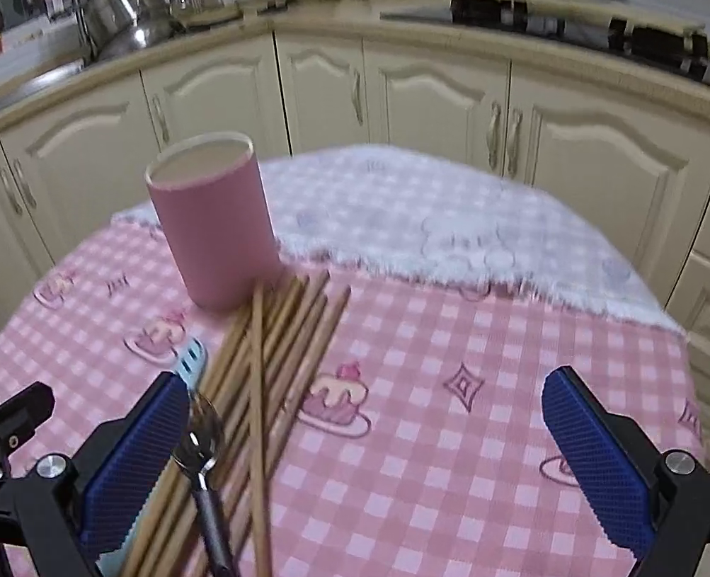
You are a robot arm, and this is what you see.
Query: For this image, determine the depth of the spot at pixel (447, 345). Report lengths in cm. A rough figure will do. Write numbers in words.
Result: Twenty-eight centimetres
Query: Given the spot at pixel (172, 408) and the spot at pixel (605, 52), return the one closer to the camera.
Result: The spot at pixel (172, 408)
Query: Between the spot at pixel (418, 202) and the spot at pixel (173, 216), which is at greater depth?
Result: The spot at pixel (418, 202)
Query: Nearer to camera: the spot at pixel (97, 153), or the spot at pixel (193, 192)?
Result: The spot at pixel (193, 192)
